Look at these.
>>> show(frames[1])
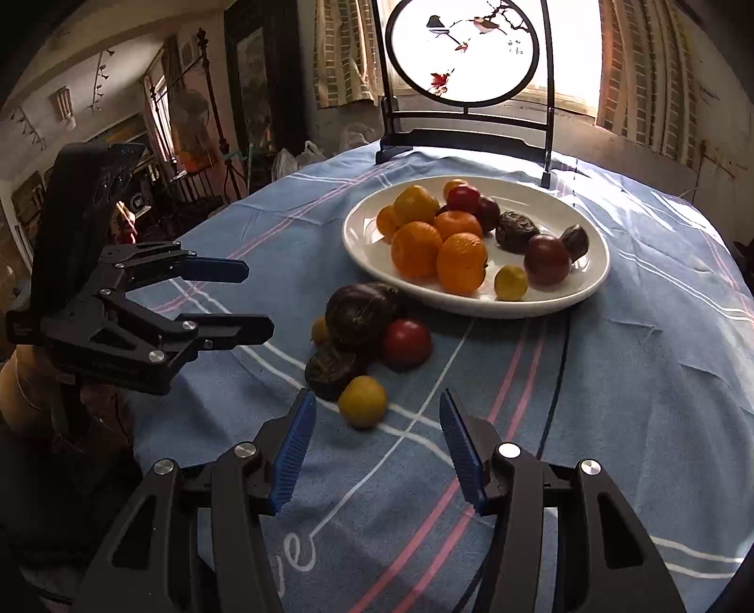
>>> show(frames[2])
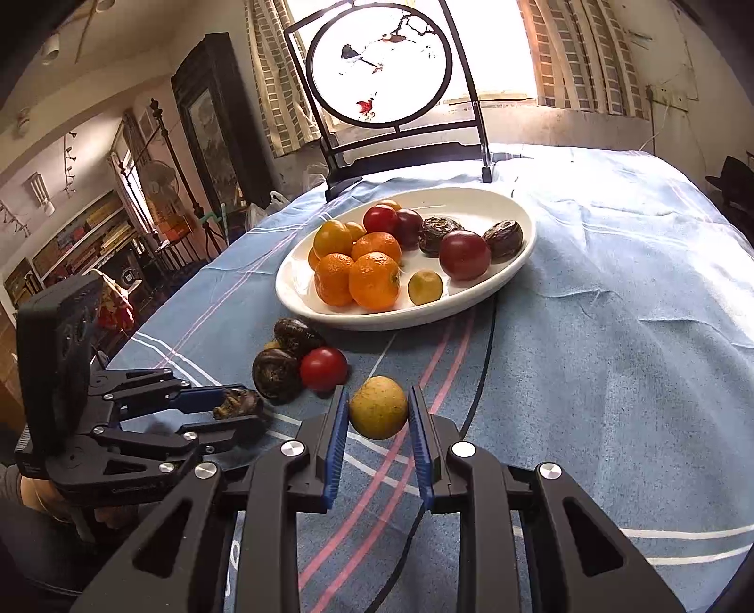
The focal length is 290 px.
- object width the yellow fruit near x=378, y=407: 1.0 inches
